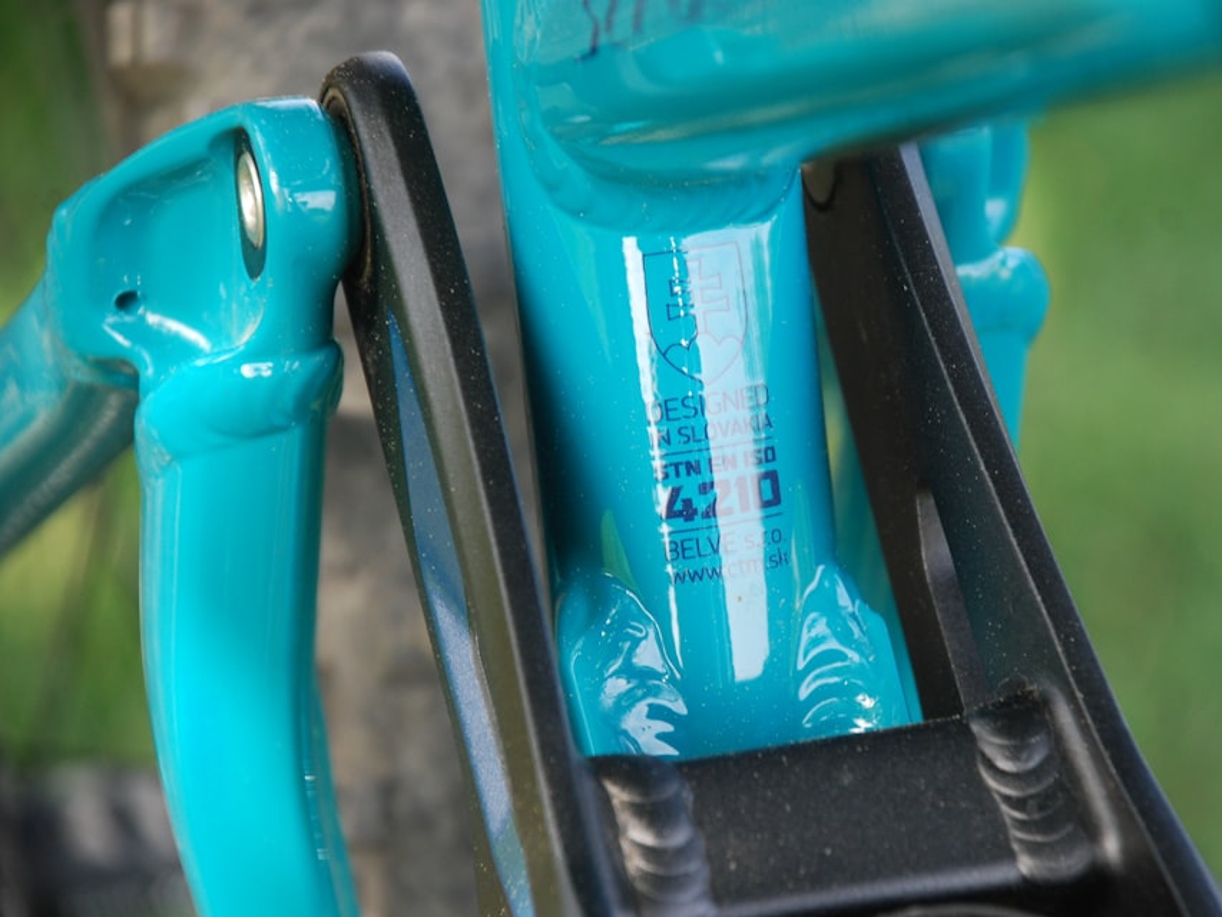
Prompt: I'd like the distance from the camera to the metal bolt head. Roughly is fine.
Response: 312mm

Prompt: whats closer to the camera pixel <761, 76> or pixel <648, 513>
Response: pixel <761, 76>

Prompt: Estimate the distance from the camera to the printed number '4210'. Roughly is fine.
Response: 311mm

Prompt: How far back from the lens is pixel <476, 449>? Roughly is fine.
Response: 287mm

